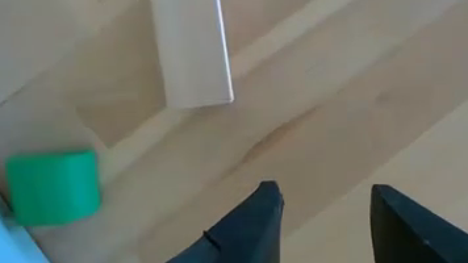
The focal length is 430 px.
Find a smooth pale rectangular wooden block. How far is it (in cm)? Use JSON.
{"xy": [191, 33], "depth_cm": 18.3}
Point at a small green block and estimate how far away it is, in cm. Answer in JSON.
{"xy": [54, 186], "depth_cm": 19.2}
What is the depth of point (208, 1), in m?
0.18
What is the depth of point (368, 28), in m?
0.23
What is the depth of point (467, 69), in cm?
23.9
